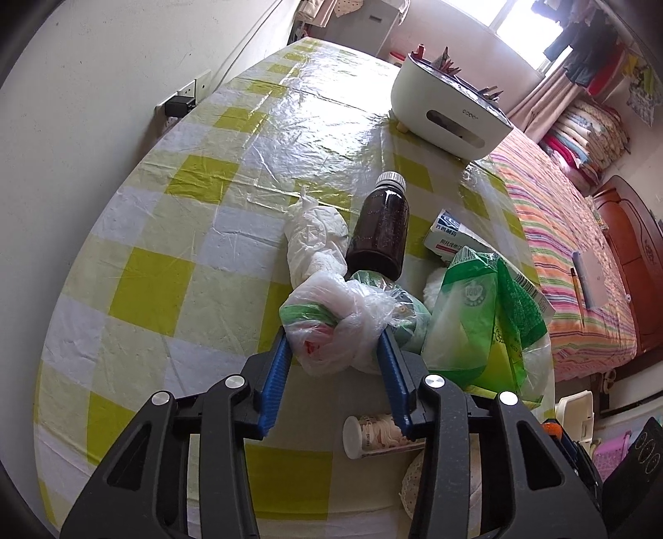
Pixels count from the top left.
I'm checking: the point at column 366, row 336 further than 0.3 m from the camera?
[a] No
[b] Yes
[a]

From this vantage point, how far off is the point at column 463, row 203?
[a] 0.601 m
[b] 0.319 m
[b]

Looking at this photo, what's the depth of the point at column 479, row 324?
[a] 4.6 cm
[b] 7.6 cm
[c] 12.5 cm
[c]

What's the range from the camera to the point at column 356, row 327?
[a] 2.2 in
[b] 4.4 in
[b]

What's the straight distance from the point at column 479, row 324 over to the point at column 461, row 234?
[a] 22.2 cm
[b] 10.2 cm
[b]

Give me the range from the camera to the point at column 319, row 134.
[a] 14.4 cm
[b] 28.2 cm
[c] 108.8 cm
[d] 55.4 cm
[b]

